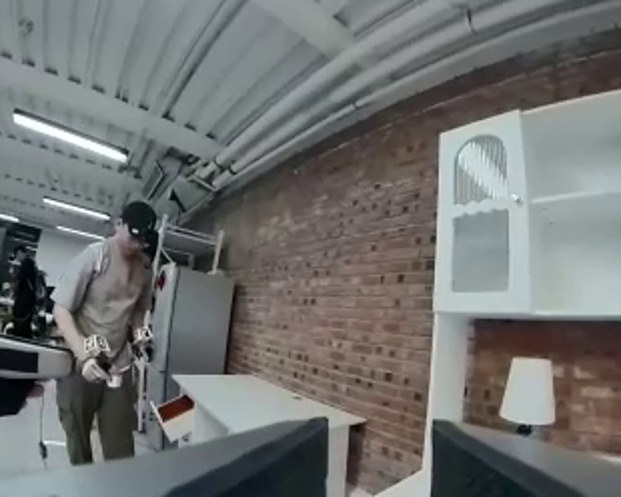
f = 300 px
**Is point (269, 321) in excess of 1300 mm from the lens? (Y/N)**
Y

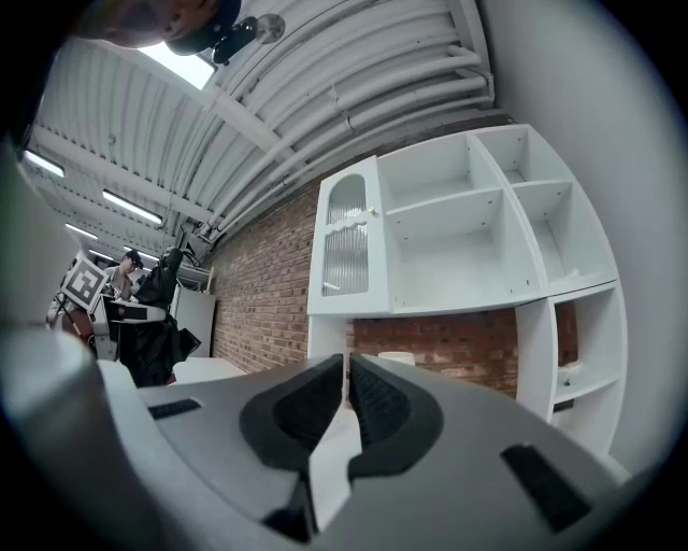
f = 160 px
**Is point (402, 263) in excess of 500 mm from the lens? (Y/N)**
Y

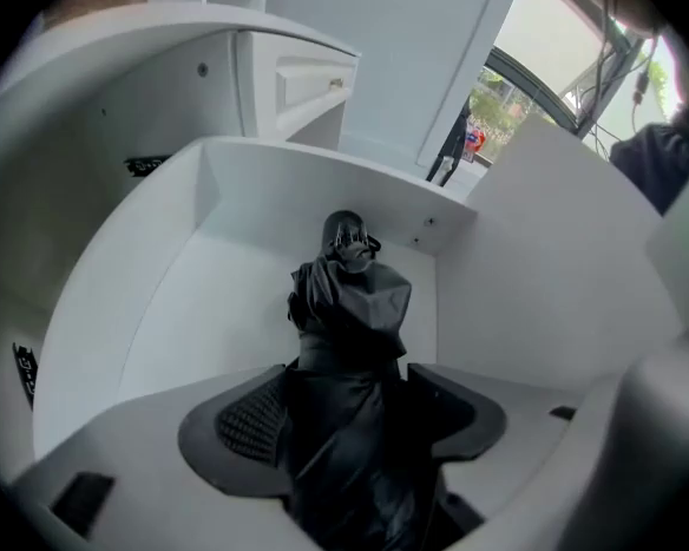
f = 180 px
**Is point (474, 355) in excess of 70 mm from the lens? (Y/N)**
Y

